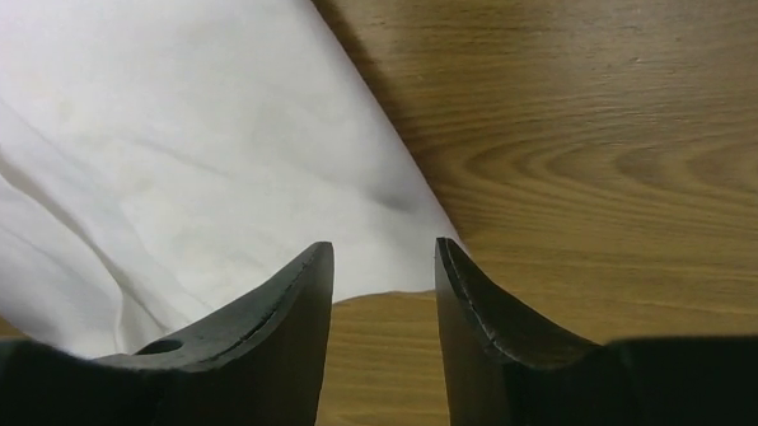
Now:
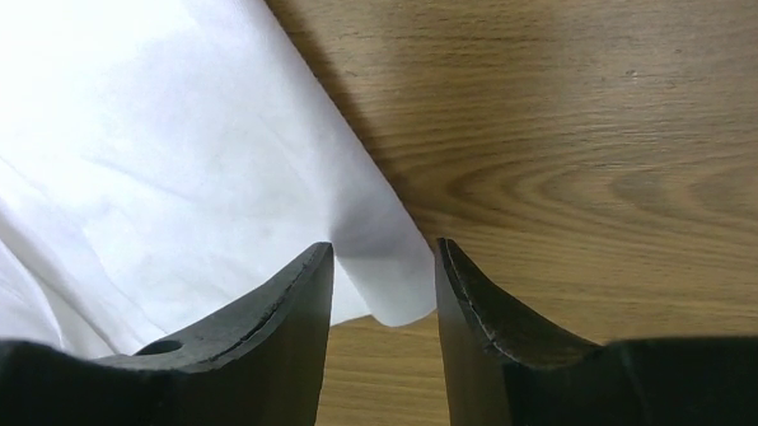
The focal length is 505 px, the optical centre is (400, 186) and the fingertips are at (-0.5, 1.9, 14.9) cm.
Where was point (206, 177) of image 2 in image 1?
[242, 154]
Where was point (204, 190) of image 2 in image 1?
[239, 166]
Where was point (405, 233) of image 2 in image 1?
[427, 205]
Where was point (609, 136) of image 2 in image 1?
[613, 117]
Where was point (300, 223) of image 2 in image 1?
[329, 198]
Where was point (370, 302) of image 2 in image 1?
[393, 270]
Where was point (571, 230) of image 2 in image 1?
[576, 203]
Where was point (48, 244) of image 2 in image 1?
[85, 220]
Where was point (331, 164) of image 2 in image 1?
[360, 142]
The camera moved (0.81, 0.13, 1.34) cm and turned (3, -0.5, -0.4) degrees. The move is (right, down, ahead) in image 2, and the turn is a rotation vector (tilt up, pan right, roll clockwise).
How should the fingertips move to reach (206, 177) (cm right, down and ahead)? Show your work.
In image 1: (242, 154)
Lens distortion: small
Without the rotation = (242, 154) rotated by (-3, 0.5, 0.4) degrees = (247, 179)
Parallax in x = 247 - 206 = 41 px
Pixels from centre = 247 - 400 = -153 px
Depth = (focal length · move right - pixels from centre · move ahead) / parallax = (505 · 0.81 - (-153) · 1.34) / 41 = (409.05 - (-205.02)) / 41 = 614.07 / 41 = 15.0 cm
Right of the camera = (x - centre x) · depth / focal length = (206 - 400) · 15.0 / 505 = -5.8 cm
Down from the camera = (y - centre y) · depth / focal length = (177 - 186) · 15.0 / 505 = -0.3 cm
Offset = (right, down, depth) - fingertips = (-5.8, -0.3, 15.0) - (-0.5, 1.9, 14.9) = (-5.3, -2.2, 0.1) cm
Between the fingers? no
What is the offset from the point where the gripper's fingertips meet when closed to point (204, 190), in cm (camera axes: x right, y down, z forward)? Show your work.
In image 1: (239, 166)
Lens distortion: small
Without the rotation = (239, 166) rotated by (-3, 0.5, 0.4) degrees = (244, 191)
Parallax in x = 244 - 204 = 40 px
Pixels from centre = 244 - 400 = -156 px
Depth = (focal length · move right - pixels from centre · move ahead) / parallax = (505 · 0.81 - (-156) · 1.34) / 40 = (409.05 - (-209.04)) / 40 = 618.09 / 40 = 15.5 cm
Right of the camera = (x - centre x) · depth / focal length = (204 - 400) · 15.5 / 505 = -6.0 cm
Down from the camera = (y - centre y) · depth / focal length = (190 - 186) · 15.5 / 505 = 0.1 cm
Offset = (right, down, depth) - fingertips = (-6.0, 0.1, 15.5) - (-0.5, 1.9, 14.9) = (-5.5, -1.8, 0.6) cm
Between the fingers? no
